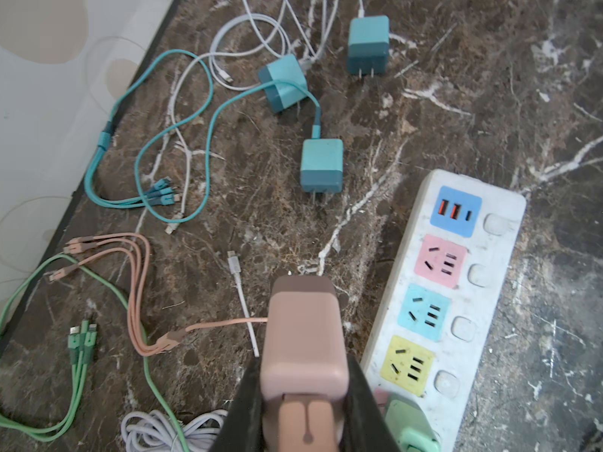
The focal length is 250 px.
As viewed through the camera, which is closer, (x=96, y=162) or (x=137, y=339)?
(x=137, y=339)

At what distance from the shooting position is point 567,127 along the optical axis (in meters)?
0.238

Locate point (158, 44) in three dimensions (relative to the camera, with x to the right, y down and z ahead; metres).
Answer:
(-0.195, -0.232, 0.346)

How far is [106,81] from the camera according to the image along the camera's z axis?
34.3 cm

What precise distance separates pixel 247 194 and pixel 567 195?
0.307 m

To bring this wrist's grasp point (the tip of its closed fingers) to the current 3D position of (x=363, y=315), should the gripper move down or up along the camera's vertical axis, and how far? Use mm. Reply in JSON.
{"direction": "down", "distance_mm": 30}

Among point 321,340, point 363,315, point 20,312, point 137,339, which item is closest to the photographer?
point 321,340

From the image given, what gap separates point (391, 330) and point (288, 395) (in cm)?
16.5

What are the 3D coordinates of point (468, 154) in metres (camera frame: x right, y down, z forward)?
(0.165, -0.065, 0.249)

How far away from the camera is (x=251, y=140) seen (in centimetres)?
29.4

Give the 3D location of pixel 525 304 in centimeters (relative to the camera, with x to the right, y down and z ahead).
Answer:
(19.7, 6.5, 22.1)

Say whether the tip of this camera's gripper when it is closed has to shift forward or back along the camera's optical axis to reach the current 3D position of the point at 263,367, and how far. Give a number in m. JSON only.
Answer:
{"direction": "back", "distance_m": 0.023}

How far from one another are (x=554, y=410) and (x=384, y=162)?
243 millimetres

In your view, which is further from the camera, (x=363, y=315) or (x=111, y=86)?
(x=111, y=86)

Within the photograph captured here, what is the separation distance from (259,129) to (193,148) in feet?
0.276

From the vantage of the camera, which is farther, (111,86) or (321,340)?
(111,86)

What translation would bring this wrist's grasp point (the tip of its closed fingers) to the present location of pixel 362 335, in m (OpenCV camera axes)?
(0.059, 0.046, 0.146)

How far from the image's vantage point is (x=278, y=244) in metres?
0.269

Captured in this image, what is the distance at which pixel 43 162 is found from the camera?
315mm

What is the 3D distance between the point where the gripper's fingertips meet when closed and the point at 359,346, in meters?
0.165

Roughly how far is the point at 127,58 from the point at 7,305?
1.117ft

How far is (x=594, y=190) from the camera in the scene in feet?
0.741

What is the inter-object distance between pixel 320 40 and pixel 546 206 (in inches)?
11.19

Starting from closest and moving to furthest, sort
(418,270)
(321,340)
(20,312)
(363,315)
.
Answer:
(321,340) → (418,270) → (363,315) → (20,312)

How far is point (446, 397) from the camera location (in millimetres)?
195

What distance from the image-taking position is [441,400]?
0.640 feet

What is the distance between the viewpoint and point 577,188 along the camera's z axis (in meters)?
0.228
